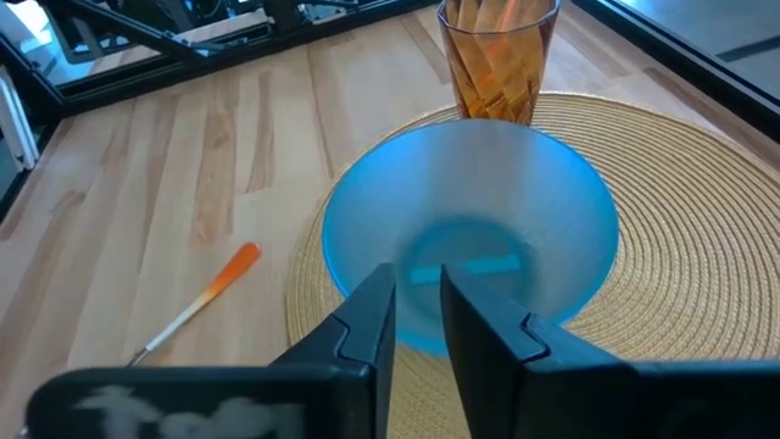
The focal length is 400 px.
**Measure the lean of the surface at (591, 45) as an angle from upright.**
About 90 degrees.

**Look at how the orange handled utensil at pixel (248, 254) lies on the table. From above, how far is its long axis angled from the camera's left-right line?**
About 54 degrees.

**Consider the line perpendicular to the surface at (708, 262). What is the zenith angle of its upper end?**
About 2 degrees.

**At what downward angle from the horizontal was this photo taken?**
About 50 degrees.

